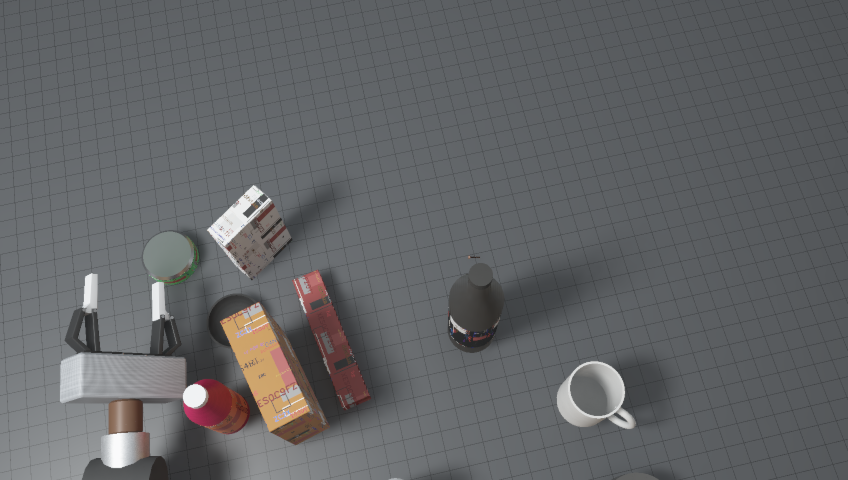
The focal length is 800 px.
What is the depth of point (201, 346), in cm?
126.6
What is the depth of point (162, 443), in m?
1.218
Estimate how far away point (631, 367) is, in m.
1.243
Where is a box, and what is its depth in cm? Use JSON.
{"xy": [251, 232], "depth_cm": 117.5}
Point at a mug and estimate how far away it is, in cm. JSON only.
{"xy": [593, 396], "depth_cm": 122.6}
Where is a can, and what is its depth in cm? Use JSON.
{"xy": [170, 257], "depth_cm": 127.9}
